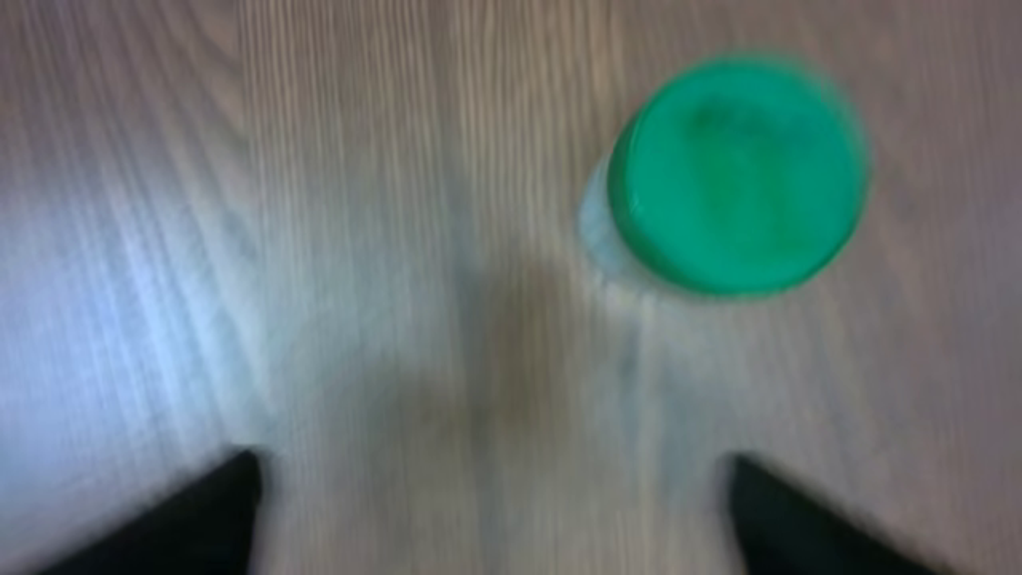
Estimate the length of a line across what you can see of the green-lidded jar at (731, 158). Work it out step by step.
True size ≈ 6.5 cm
Edge pixels: (707, 292), (750, 56)
Size in the image = √((750 − 707)² + (292 − 56)²) = 240 px
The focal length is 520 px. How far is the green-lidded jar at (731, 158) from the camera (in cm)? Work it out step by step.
Depth = focal length × true size ÷ size in the image = 520 × 6.5 ÷ 240 = 14.1 cm
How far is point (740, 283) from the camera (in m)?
0.135
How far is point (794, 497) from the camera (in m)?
0.072
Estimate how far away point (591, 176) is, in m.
0.217
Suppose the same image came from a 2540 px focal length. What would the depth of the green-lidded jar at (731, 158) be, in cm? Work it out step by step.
Depth = focal length × true size ÷ size in the image = 2540 × 6.5 ÷ 240 = 68.8 cm
